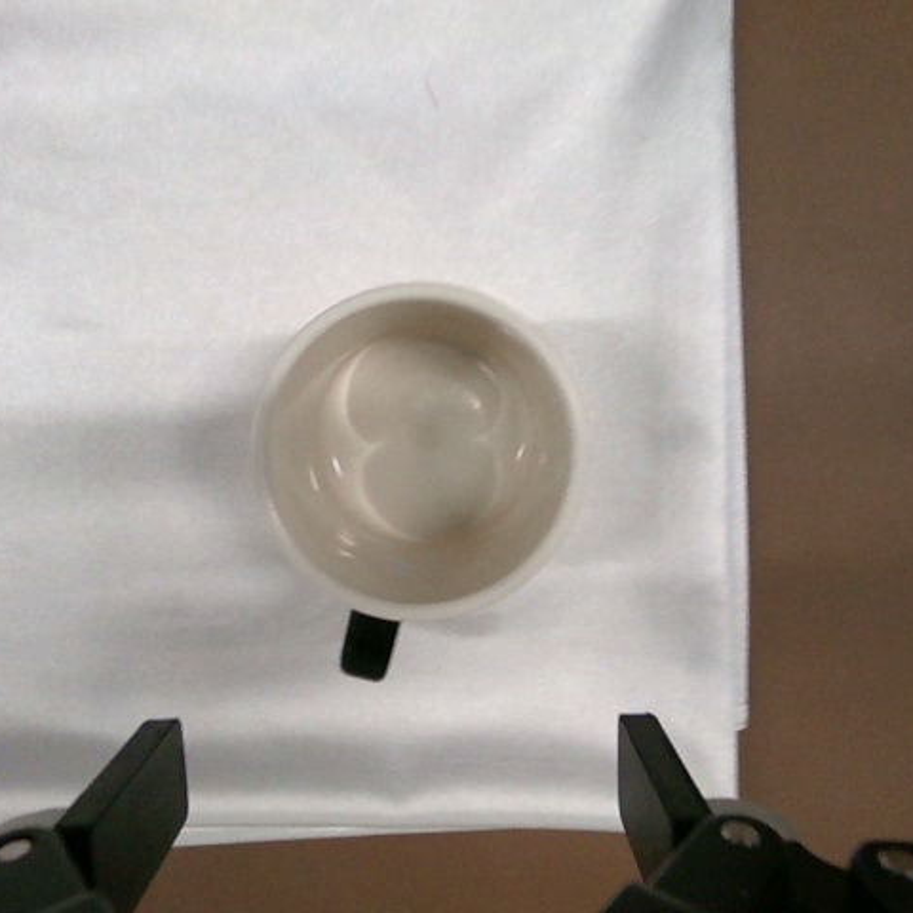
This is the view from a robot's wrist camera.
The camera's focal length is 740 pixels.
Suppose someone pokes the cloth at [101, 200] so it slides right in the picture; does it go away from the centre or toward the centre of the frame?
toward the centre
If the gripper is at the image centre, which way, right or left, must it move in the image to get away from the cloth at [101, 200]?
right
